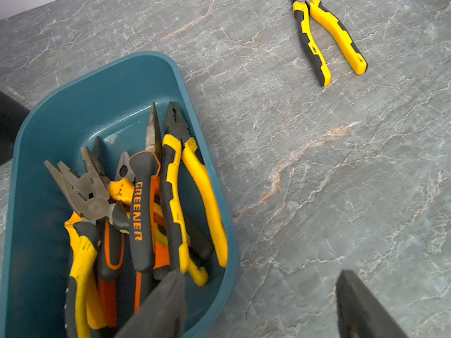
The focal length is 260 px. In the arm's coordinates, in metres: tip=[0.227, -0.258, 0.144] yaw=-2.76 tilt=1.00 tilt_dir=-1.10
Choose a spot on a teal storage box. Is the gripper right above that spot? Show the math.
Teal storage box: at (101, 105)
Spot straight below the gripper: (279, 293)
Error right in the picture ~ -0.188 m
Error up in the picture ~ 0.173 m
Picture right, in the arm's axes = (cos(yaw), sin(yaw)) = (cos(-2.76), sin(-2.76)) = (-0.928, -0.372)
Picture up, in the arm's axes = (-sin(yaw), cos(yaw)) = (0.372, -0.928)
Move = error right * picture right + error up * picture up = -0.188 * (-0.928, -0.372) + 0.173 * (0.372, -0.928) = (0.239, -0.091) m
New position = tip + move = (0.227, -0.258) + (0.239, -0.091) = (0.466, -0.349) m
Distance to move = sqrt(0.239**2 + (-0.091)**2) = 0.256 m
Lined up (within 0.02 m)? 0.256 >= 0.02, so no
